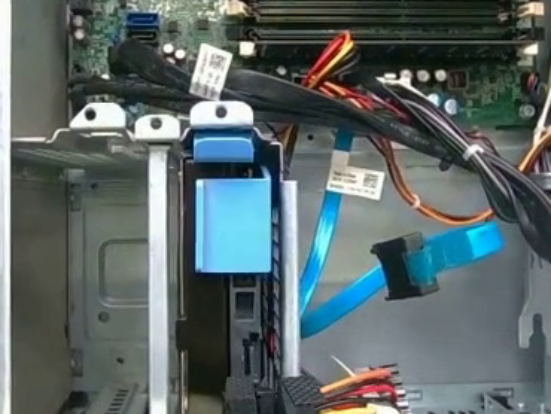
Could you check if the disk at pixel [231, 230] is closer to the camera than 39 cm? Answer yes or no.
yes

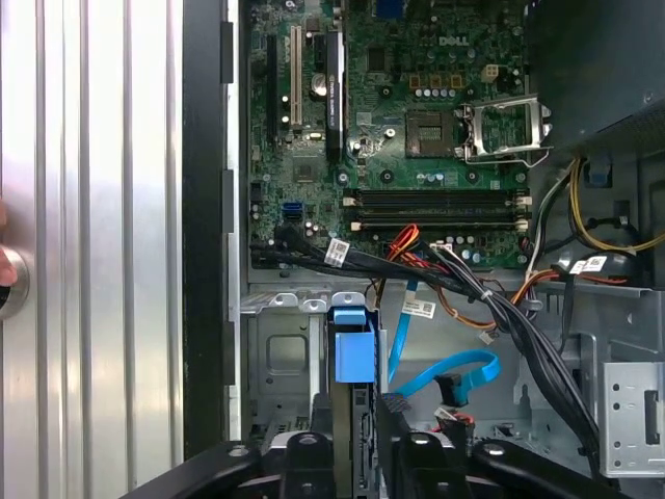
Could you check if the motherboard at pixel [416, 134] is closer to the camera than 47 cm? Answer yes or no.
yes

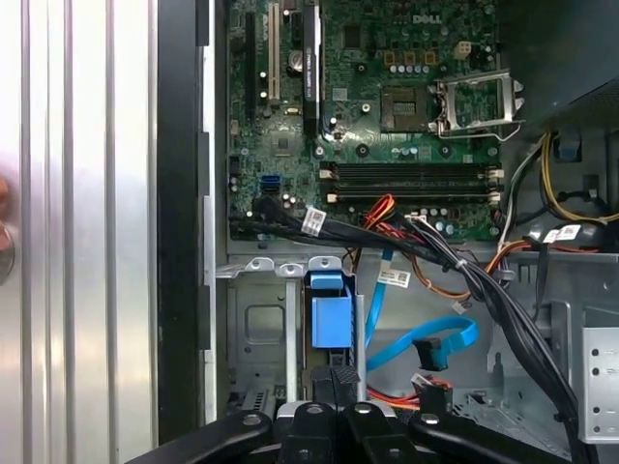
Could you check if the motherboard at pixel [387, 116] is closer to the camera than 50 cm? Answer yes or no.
yes

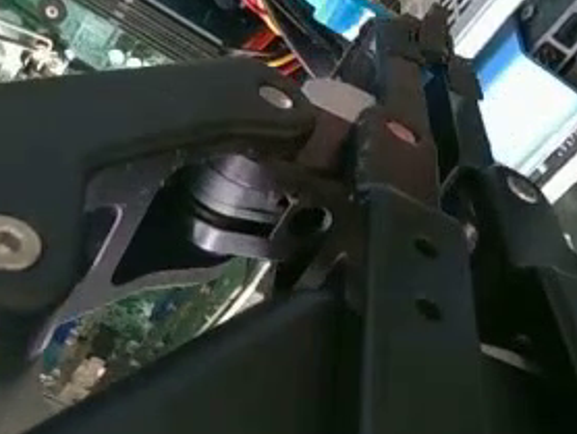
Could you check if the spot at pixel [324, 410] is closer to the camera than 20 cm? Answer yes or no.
yes

